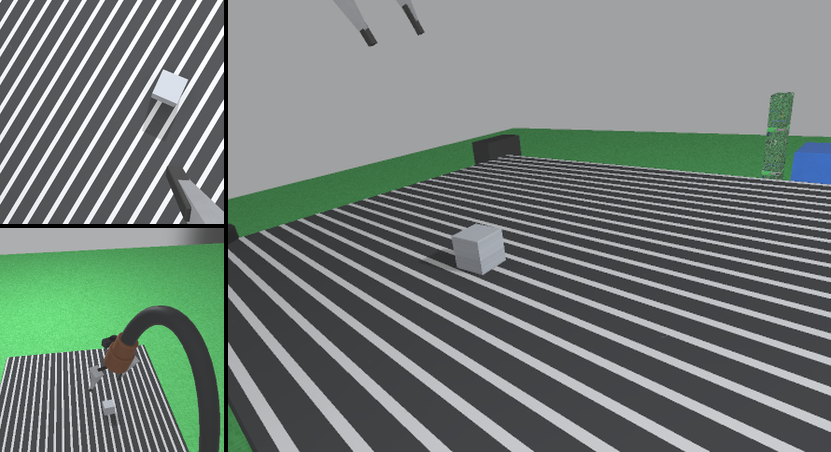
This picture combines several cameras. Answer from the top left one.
the cube at (169,88) distance from viewpoint: 34.2 cm
pixel (120,36) camera range: 40.3 cm
depth to pixel (31,181): 40.1 cm
dist the cube at (169,88) to pixel (3,38): 33.0 cm
